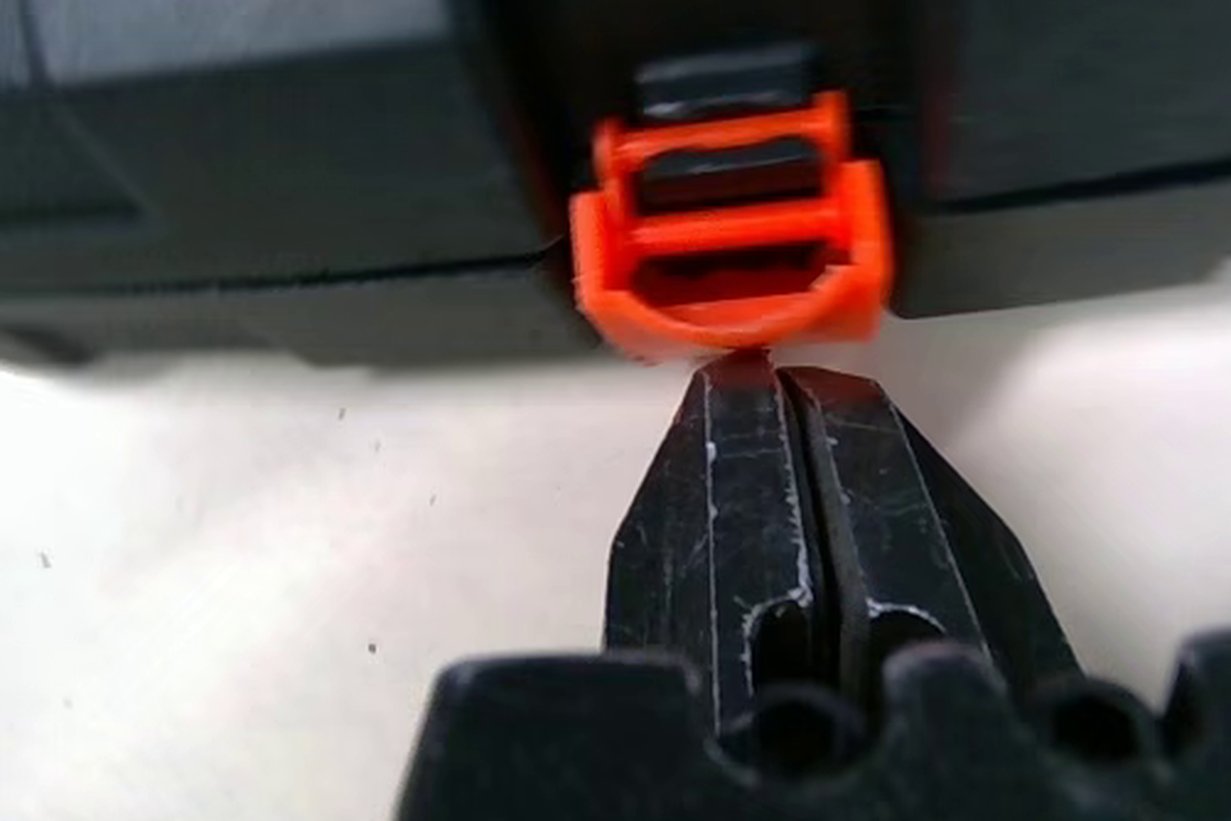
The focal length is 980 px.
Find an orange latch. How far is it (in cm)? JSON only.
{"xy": [676, 281], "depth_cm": 9.0}
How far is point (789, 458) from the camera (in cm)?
7.9
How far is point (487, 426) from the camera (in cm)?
12.1
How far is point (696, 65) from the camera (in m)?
0.08
